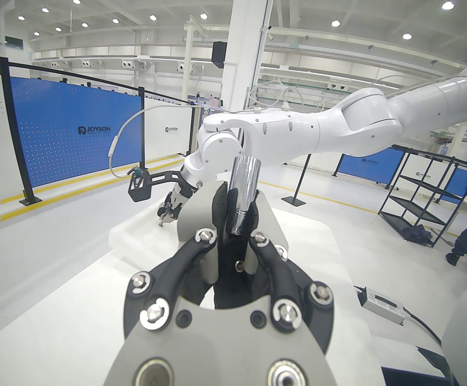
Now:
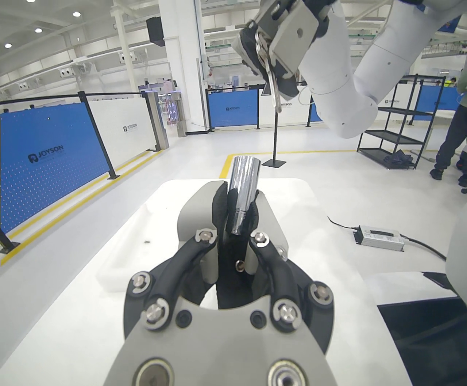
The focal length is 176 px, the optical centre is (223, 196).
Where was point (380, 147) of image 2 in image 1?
[402, 217]
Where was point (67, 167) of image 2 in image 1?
[107, 147]
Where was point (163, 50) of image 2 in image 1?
[220, 71]
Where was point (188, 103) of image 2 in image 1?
hidden
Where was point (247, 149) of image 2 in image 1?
[270, 180]
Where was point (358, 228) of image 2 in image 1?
[364, 289]
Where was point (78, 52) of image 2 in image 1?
[143, 50]
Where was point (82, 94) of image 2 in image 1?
[142, 89]
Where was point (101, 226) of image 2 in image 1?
[120, 209]
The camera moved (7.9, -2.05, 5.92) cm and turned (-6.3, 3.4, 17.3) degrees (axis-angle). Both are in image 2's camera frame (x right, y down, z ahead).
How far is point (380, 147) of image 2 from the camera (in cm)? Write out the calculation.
In image 1: (402, 217)
Lens distortion: too large to triangulate
Depth ≈ 266.5 cm
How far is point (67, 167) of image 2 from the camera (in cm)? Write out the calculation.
In image 1: (107, 147)
Lens distortion: too large to triangulate
Depth ≈ 195.9 cm
